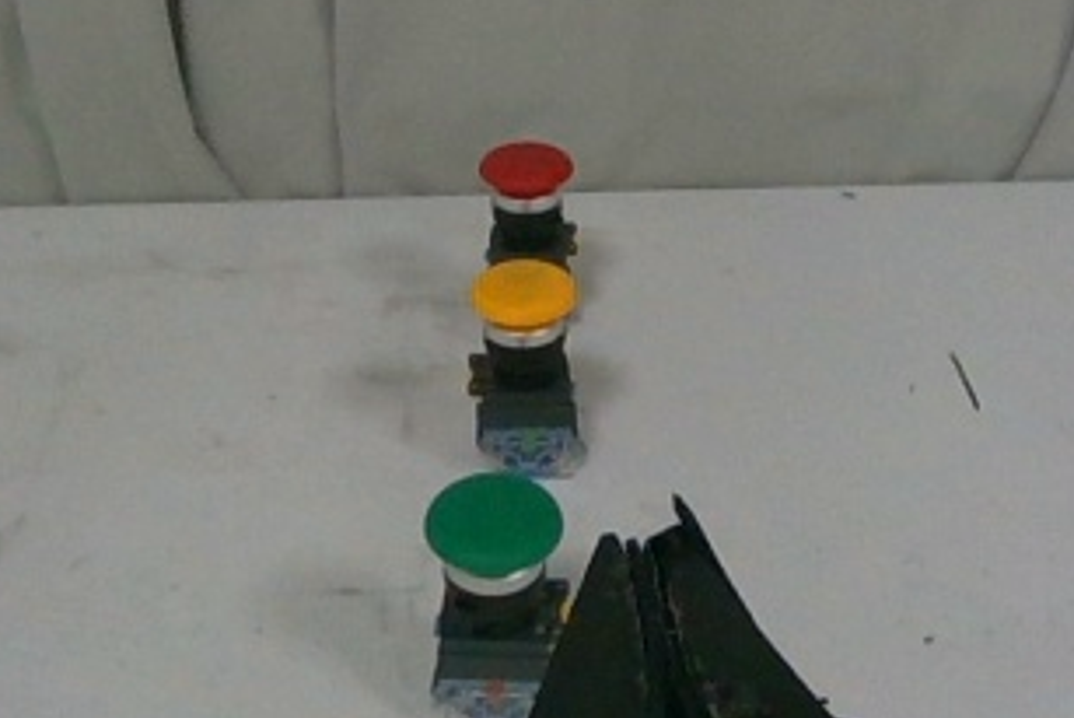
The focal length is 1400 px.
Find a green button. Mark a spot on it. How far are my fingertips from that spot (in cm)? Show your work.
Where the fingertips would meet: at (583, 561), depth ≈ 10.0 cm
Green button: at (491, 527), depth ≈ 38.0 cm
Ahead = object depth − fingertip depth = 38.0 − 10.0 = 28.0 cm
Right of the fingertips ≈ -0.3 cm
Down from the fingertips ≈ 5.3 cm
Total distance = √(ahead² + right² + down²) = √(28.0² + (-0.3)² + 5.3²) = 28.5 cm
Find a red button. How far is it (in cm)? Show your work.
Position in the image: (523, 169)
Edges: (481, 169), (571, 169)
Size in pixels = 571 − 481 = 90 px
Real size ≈ 3.6 cm
Depth = focal length × real size ÷ size in pixels = 1400 × 3.6 ÷ 90 = 56.0 cm
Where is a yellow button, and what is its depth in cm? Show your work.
Position in the image: (523, 292)
Edges: (474, 295), (575, 295)
Size in pixels = 575 − 474 = 101 px
Real size ≈ 3.5 cm
Depth = focal length × real size ÷ size in pixels = 1400 × 3.5 ÷ 101 = 48.5 cm
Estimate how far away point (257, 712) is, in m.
0.421
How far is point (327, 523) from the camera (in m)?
0.492
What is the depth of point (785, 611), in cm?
45.0
